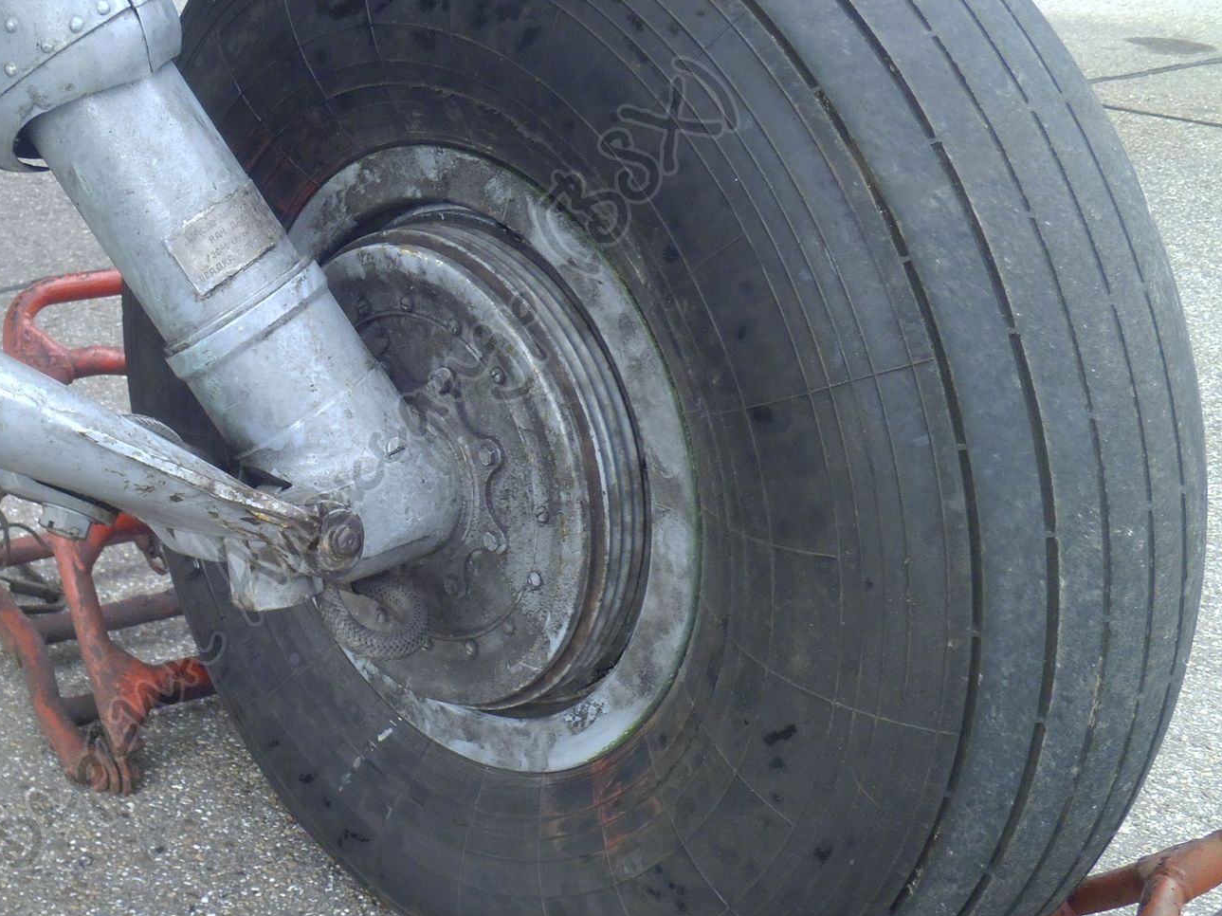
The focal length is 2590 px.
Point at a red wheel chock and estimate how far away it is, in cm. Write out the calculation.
Pixel: (81, 613)
Edge pixels: (30, 286), (104, 788)
Size in pixels = sqrt((104 - 30)^2 + (788 - 286)^2) = 507 px
Physical size ≈ 39.1 cm
Depth = focal length * physical size / size in pixels = 2590 * 39.1 / 507 = 199.7 cm
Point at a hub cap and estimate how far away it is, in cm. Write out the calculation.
Pixel: (519, 455)
Edge pixels: (444, 153), (590, 759)
Size in pixels = sqrt((590 - 444)^2 + (759 - 153)^2) = 623 px
Physical size ≈ 40.9 cm
Depth = focal length * physical size / size in pixels = 2590 * 40.9 / 623 = 170.0 cm
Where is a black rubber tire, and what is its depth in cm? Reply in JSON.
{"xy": [809, 379], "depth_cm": 157.5}
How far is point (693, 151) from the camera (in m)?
1.596
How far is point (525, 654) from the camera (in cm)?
170.9
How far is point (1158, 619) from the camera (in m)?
1.583
